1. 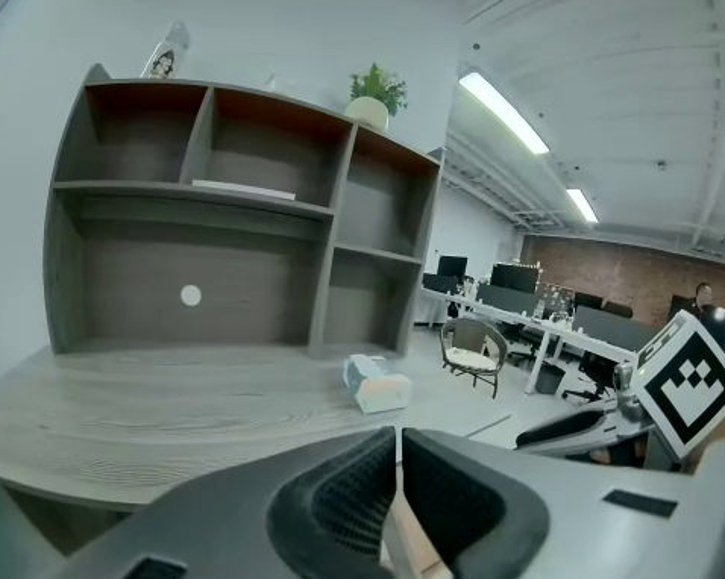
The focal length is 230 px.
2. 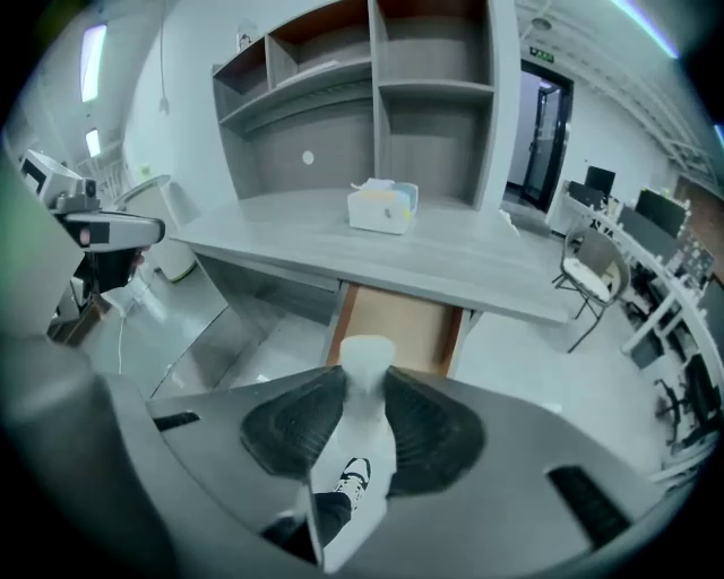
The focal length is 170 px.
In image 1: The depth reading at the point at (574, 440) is 107 mm.
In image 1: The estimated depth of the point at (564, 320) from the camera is 1765 mm.
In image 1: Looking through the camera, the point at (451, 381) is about 491 mm away.
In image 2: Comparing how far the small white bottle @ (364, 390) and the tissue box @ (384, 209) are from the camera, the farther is the tissue box.
